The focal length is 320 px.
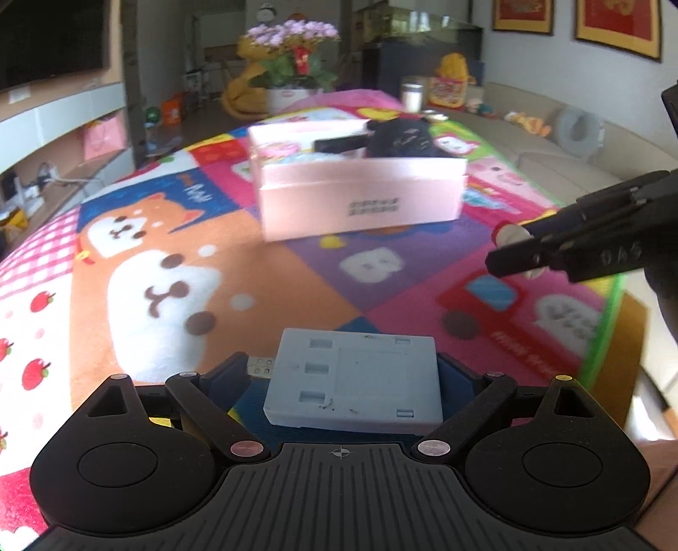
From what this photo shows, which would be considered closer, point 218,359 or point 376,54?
point 218,359

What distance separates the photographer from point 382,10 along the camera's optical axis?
6.248ft

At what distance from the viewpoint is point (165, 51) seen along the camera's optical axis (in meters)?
2.959

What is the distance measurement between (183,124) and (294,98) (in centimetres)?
298.5

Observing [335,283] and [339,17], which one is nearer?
[335,283]

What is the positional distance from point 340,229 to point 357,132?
20.7 cm

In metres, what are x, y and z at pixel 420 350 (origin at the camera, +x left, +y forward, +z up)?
(-0.035, 0.134, -0.031)

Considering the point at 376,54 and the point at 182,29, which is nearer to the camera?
the point at 376,54

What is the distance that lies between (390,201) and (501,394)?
22.1 cm

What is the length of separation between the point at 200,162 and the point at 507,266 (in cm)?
46.3

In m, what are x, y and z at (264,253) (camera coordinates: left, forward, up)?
(0.062, 0.254, 0.021)

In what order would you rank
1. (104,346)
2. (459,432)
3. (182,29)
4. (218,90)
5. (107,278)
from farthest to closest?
1. (218,90)
2. (182,29)
3. (107,278)
4. (104,346)
5. (459,432)

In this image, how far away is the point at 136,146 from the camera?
1966 millimetres

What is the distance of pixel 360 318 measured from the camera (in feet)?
0.658

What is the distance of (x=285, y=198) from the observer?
24.4 cm

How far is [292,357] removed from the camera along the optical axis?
133 mm

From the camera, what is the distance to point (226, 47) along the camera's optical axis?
4159mm

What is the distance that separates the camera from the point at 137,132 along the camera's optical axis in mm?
1953

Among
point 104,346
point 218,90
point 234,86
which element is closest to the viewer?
point 104,346

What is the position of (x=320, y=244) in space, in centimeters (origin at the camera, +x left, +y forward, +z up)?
(1.7, 26.6, 3.0)

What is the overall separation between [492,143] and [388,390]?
148.0cm

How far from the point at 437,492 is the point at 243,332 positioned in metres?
0.161

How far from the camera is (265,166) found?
0.225 m
